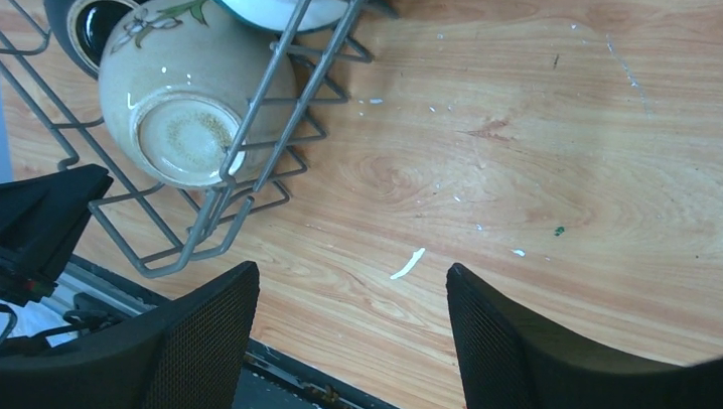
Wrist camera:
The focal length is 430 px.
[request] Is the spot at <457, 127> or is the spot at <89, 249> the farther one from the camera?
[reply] the spot at <89, 249>
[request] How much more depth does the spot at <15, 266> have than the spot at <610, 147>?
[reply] 48 mm
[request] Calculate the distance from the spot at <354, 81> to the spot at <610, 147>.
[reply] 152 mm
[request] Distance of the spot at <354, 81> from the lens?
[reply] 278 mm
